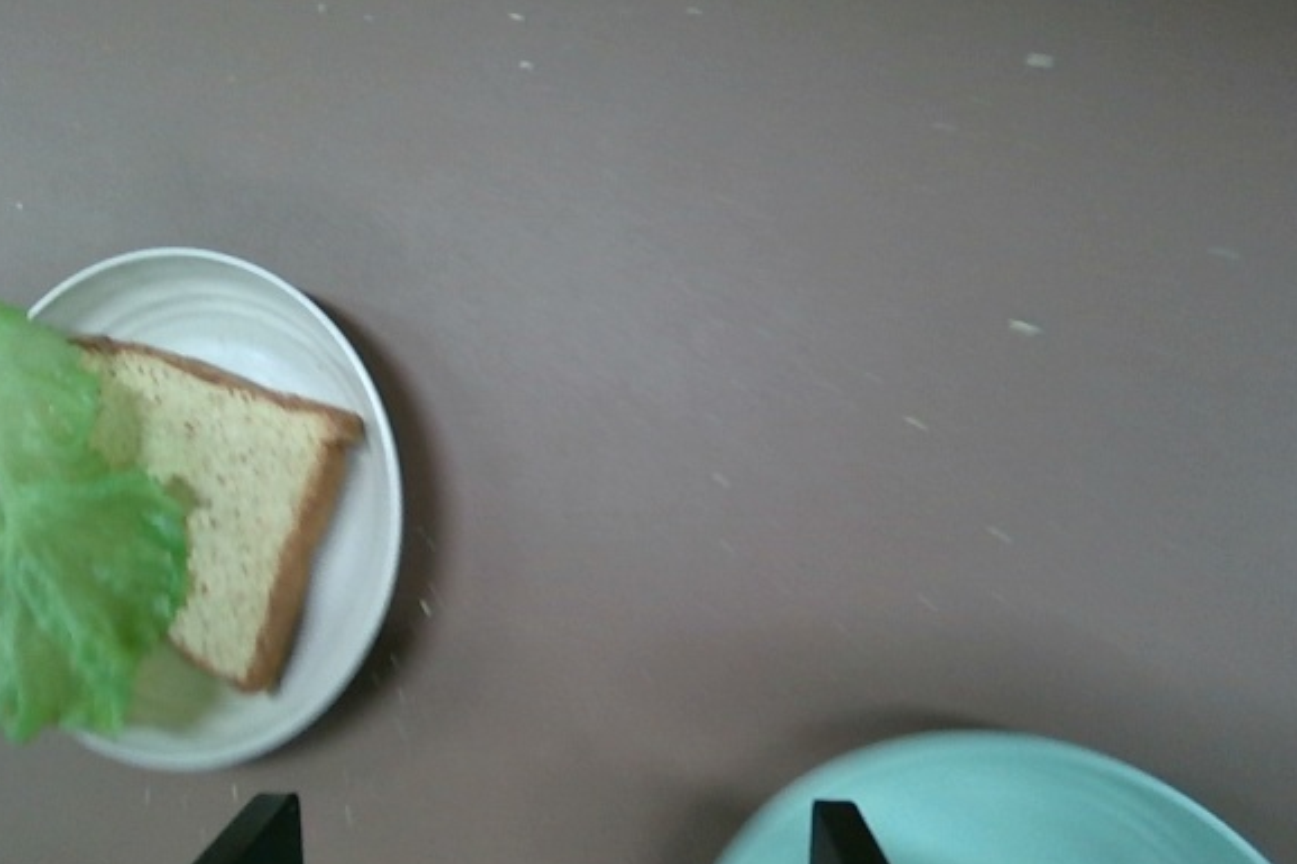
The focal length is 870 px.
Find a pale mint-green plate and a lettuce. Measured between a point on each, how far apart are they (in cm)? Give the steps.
Pale mint-green plate: pixel (1022, 829), depth ≈ 28.1 cm
Lettuce: pixel (39, 609), depth ≈ 31.9 cm
Gap in the image plane ≈ 35.3 cm
Depth gap = 31.9 - 28.1 = 3.8 cm
Total distance = sqrt(gap in the image plane^2 + depth gap^2) = sqrt(35.3^2 + 3.8^2) = 35.5 cm
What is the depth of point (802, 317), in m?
0.304
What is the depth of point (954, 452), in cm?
29.2
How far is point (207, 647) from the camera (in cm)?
33.6
